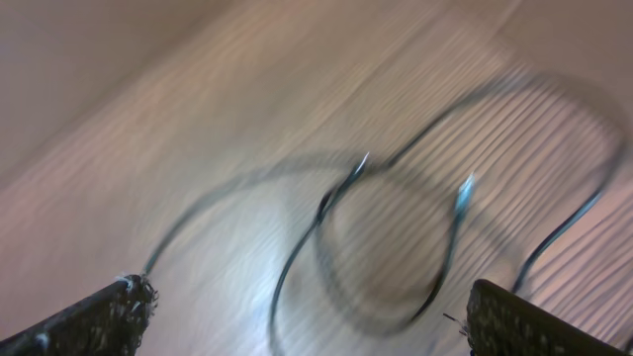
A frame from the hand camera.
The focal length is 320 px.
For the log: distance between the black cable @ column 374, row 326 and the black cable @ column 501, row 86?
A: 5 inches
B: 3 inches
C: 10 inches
C
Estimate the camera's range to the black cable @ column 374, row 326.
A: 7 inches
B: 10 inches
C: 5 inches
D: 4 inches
B
